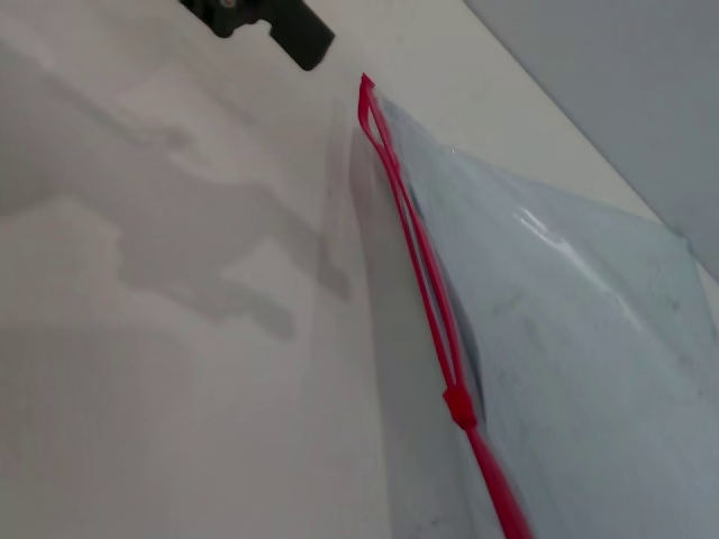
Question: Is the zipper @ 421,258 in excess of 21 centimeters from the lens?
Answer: Yes

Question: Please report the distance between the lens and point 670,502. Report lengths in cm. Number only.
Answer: 32.6

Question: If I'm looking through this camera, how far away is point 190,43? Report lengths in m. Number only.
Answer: 0.361

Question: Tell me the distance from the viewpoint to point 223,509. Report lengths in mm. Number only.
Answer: 240

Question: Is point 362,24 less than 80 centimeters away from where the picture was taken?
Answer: Yes

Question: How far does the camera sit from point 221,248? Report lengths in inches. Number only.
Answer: 11.8

